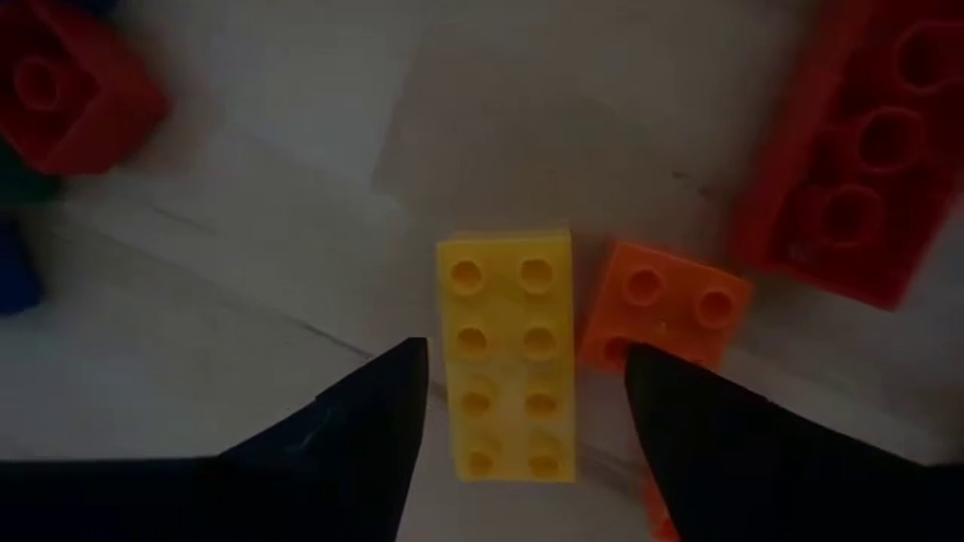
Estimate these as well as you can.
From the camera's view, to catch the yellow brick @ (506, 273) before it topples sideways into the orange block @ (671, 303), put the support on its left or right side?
right

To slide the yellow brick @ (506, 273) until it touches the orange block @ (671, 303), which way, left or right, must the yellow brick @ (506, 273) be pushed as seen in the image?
right

